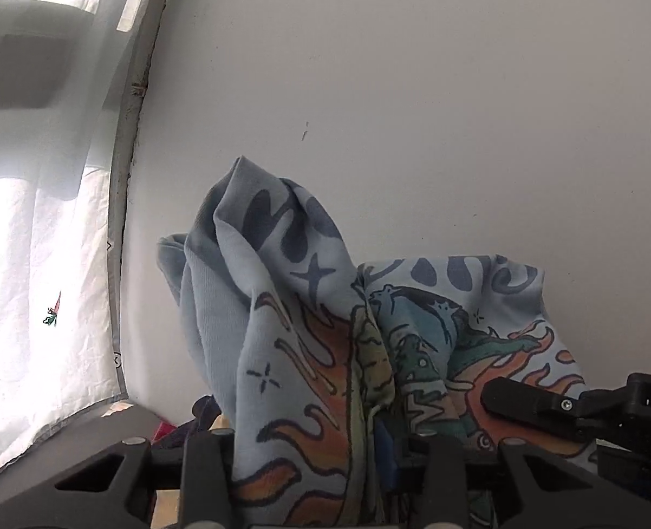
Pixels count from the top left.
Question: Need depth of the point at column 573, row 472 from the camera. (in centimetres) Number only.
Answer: 7.0

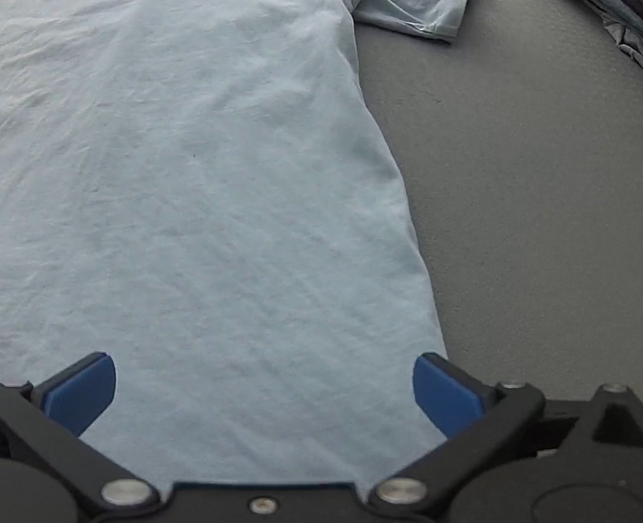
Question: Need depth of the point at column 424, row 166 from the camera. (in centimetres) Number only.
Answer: 26.4

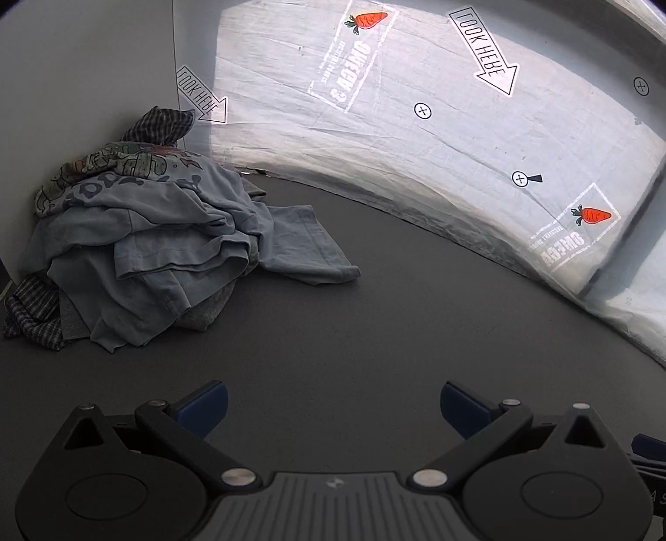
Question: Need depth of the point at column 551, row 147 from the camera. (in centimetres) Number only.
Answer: 39.4

